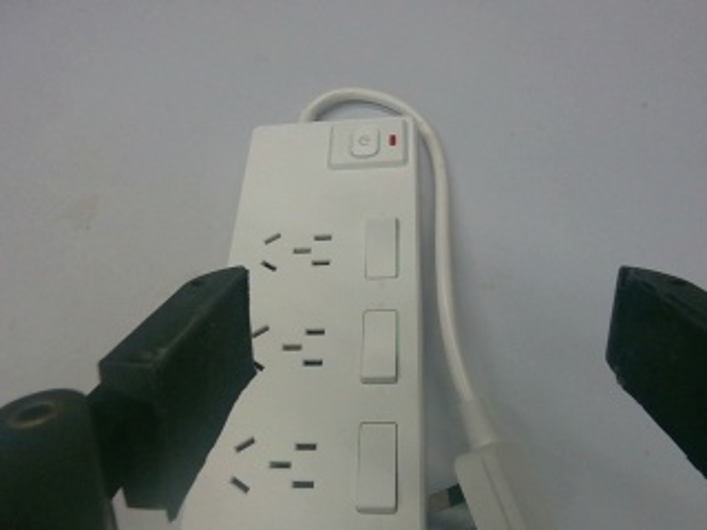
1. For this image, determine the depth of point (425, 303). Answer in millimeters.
About 216 millimeters.
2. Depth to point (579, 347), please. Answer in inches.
About 7.9 inches.
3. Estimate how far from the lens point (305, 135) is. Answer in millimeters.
About 245 millimeters.
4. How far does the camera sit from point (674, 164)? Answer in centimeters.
About 23.2 centimeters.
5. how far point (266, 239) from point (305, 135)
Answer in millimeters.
About 61 millimeters.
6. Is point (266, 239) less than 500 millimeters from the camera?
Yes.
